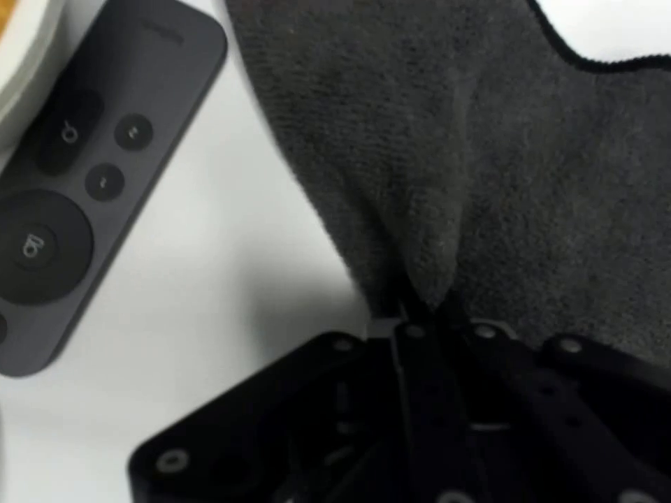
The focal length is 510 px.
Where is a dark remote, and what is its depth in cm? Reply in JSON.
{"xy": [76, 182], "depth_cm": 17.3}
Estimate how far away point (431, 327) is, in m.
0.135
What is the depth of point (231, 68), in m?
0.182
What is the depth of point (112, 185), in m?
0.173
